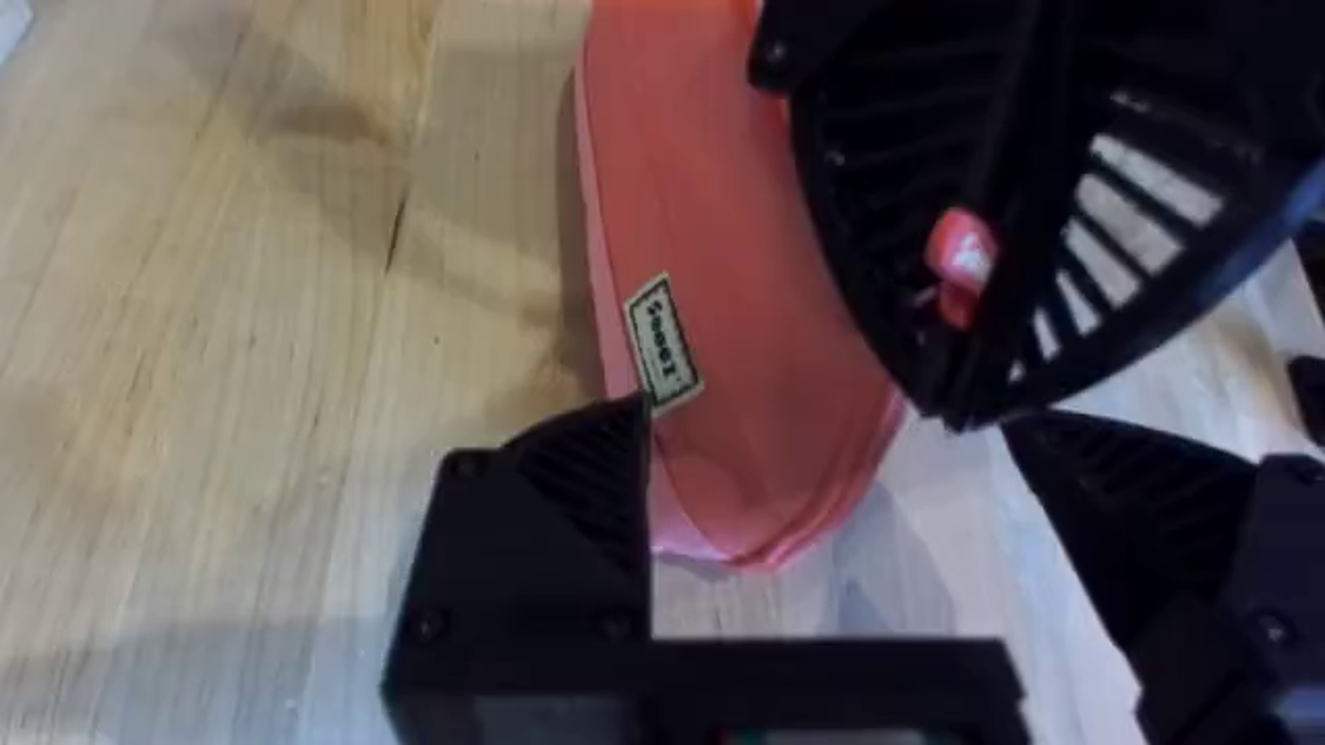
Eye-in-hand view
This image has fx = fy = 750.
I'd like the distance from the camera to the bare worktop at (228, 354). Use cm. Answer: 23 cm
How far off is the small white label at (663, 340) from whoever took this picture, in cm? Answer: 21 cm
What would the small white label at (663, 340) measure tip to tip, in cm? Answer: 4 cm
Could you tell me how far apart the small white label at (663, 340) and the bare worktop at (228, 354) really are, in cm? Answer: 13 cm
